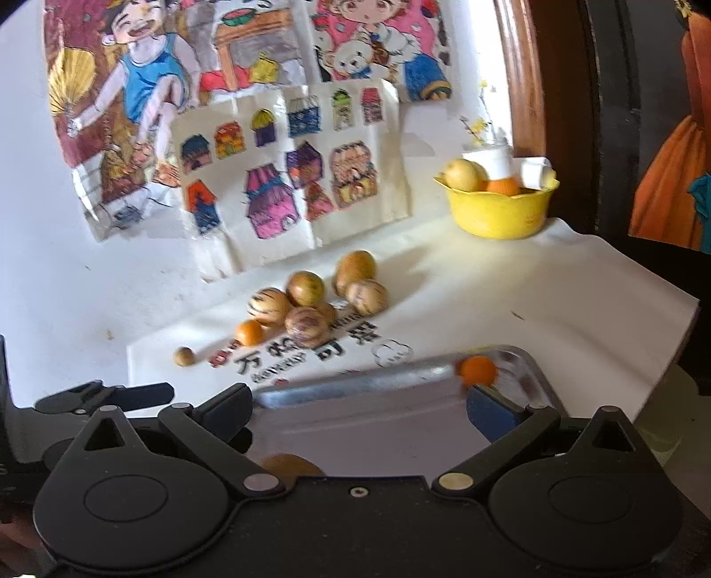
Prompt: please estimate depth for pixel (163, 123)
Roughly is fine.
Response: 35 cm

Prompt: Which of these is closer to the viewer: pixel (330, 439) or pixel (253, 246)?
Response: Pixel (330, 439)

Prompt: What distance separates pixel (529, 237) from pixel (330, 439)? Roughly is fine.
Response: 45 cm

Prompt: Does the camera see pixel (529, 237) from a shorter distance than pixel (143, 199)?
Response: No

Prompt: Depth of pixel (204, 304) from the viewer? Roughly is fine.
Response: 50 cm

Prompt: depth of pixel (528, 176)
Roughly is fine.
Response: 47 cm

